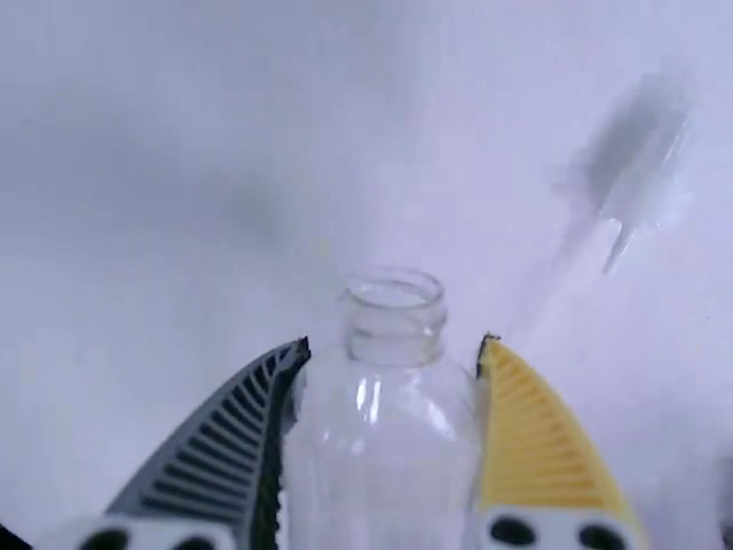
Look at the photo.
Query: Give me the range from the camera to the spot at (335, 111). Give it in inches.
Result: About 5.5 in.
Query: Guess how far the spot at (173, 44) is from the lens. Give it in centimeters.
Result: About 13.3 cm.
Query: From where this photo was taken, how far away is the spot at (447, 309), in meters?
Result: About 0.169 m.
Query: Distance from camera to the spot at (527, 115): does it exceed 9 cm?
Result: Yes.
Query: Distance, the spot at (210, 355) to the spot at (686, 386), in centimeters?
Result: About 16.7 cm.
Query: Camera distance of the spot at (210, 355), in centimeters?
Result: About 17.6 cm.
